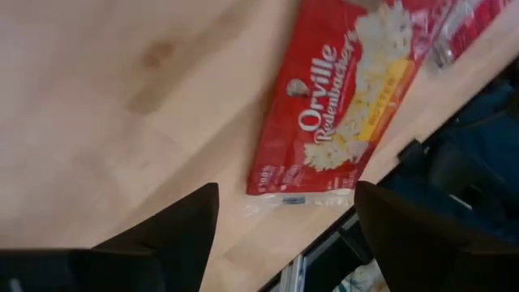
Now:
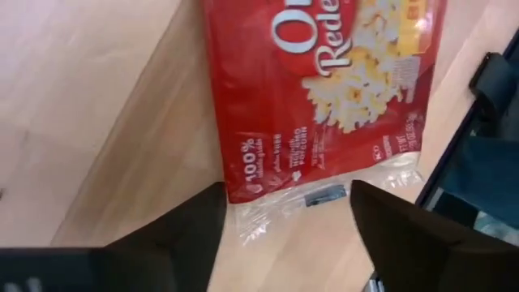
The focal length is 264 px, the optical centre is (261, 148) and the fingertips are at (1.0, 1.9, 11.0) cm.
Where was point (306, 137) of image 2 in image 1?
[296, 170]
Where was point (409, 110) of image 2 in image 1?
[355, 167]
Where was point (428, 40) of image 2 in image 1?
[376, 135]
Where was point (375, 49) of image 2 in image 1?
[346, 135]
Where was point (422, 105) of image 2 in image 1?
[363, 166]
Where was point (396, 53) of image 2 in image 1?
[357, 139]
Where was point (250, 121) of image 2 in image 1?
[272, 157]
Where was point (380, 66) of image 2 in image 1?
[346, 144]
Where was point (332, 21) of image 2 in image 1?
[330, 119]
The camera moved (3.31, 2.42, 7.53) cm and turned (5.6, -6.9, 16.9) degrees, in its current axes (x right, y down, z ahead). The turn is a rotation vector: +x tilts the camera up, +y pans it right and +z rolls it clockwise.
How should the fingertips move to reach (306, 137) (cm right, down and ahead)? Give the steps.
In image 1: (296, 170)
Lens distortion: small
Without the rotation = (296, 170) rotated by (-5.6, 6.9, -16.9) degrees = (338, 180)
Disparity in y = 180 - 137 = 43 px
Pixels from centre = 180 - 148 = 32 px
Depth = (focal length × move down - pixels from centre × move ahead) / disparity = (264 × 2.42 - 32 × 7.53) / 43 = (638.88 - 240.96) / 43 = 397.92 / 43 = 9.3 cm
Right of the camera = (x - centre x) × depth / focal length = (306 - 261) × 9.3 / 264 = 1.6 cm
Down from the camera = (y - centre y) × depth / focal length = (137 - 148) × 9.3 / 264 = -0.4 cm
Offset = (right, down, depth) - fingertips = (1.6, -0.4, 9.3) - (1.0, 1.9, 11.0) = (0.6, -2.3, -1.7) cm
Between the fingers? no
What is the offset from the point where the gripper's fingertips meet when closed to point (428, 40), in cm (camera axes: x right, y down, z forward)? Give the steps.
In image 1: (376, 135)
Lens distortion: small
Without the rotation = (376, 135) rotated by (-5.6, 6.9, -16.9) degrees = (409, 121)
Disparity in y = 121 - 40 = 81 px
Pixels from centre = 121 - 148 = -27 px
Depth = (focal length × move down - pixels from centre × move ahead) / disparity = (264 × 2.42 - (-27) × 7.53) / 81 = (638.88 - (-203.31)) / 81 = 842.19 / 81 = 10.4 cm
Right of the camera = (x - centre x) × depth / focal length = (428 - 261) × 10.4 / 264 = 6.6 cm
Down from the camera = (y - centre y) × depth / focal length = (40 - 148) × 10.4 / 264 = -4.3 cm
Offset = (right, down, depth) - fingertips = (6.6, -4.3, 10.4) - (1.0, 1.9, 11.0) = (5.6, -6.2, -0.6) cm
Between the fingers? no
